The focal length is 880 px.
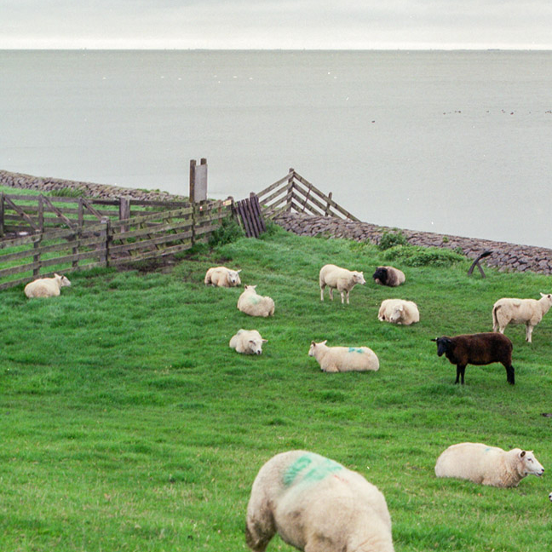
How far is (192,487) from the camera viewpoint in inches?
467

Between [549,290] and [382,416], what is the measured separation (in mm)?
11843

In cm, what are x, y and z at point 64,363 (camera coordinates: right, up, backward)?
(-442, -180, -1897)

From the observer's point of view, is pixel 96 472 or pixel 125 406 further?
pixel 125 406

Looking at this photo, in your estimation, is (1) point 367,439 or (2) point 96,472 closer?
(2) point 96,472

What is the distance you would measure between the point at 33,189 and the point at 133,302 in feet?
80.4

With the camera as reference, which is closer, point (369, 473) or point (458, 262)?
point (369, 473)

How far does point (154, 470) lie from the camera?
12.6 metres

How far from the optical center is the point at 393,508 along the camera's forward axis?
11.0 meters

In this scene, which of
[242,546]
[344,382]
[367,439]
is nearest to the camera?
[242,546]

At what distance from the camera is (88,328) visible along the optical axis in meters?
21.0

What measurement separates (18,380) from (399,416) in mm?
7489

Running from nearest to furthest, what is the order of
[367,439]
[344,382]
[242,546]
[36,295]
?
[242,546]
[367,439]
[344,382]
[36,295]

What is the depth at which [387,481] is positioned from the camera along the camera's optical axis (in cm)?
1217

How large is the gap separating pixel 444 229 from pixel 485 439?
38.8 m

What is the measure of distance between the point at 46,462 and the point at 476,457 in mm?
6171

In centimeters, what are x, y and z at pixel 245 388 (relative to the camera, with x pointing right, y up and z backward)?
(-58, -220, -1766)

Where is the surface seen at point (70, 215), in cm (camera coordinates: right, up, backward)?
(-697, 207, -3022)

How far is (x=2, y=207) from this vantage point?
2888 cm

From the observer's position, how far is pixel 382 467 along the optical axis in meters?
13.0

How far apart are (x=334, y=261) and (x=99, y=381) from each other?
13468 millimetres

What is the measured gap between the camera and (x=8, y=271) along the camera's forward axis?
2341 centimetres

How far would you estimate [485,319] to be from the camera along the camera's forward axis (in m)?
23.0
